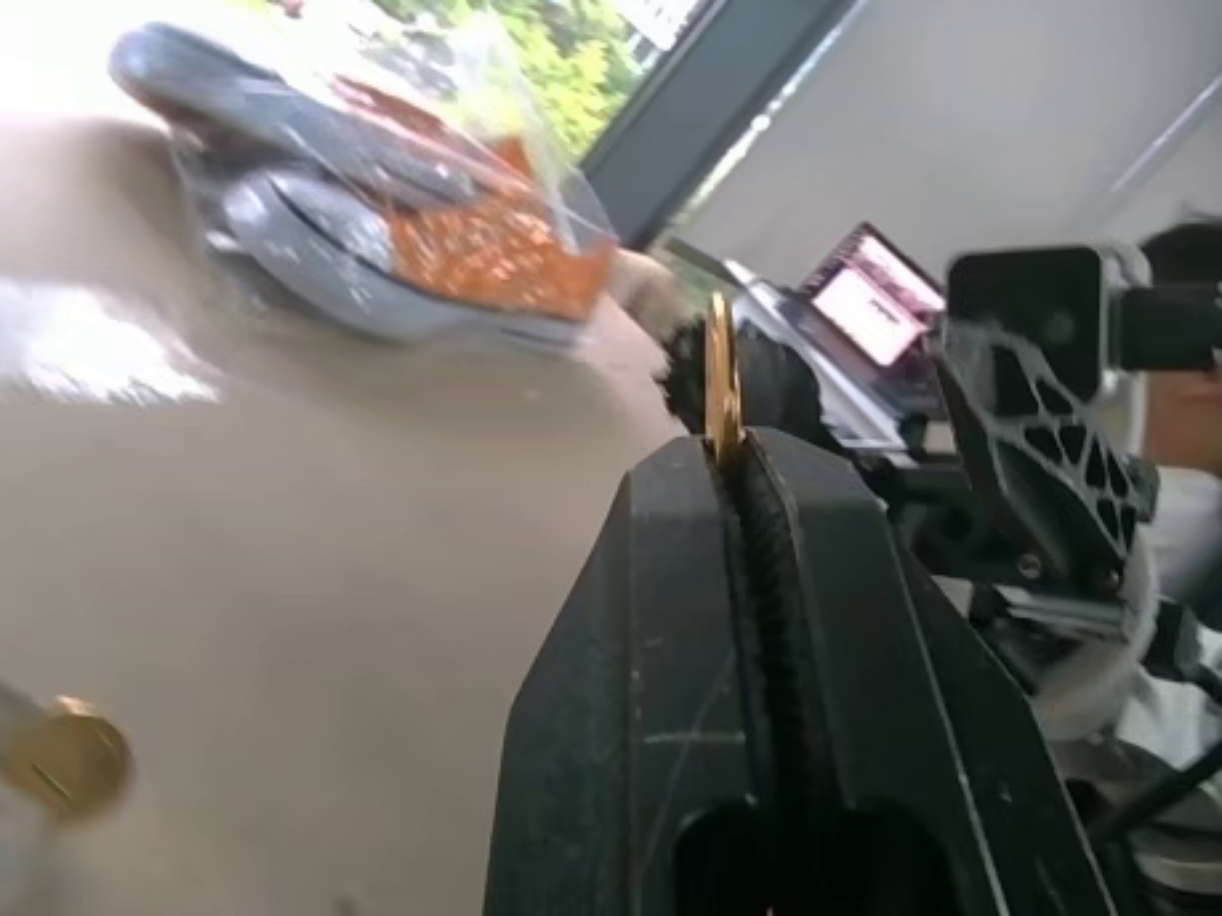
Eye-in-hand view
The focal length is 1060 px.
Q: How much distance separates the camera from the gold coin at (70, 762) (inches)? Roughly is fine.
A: About 8 in.
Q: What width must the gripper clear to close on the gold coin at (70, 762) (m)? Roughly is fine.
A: About 0.02 m.
